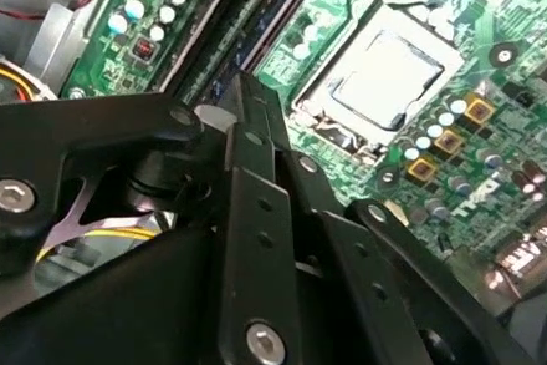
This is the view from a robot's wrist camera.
> How far is the CPU socket from me, looking through this camera? I need it in meters.
Approximately 0.21 metres.
> Find the true width of the CPU socket. I need it in meters.
0.06 metres wide.
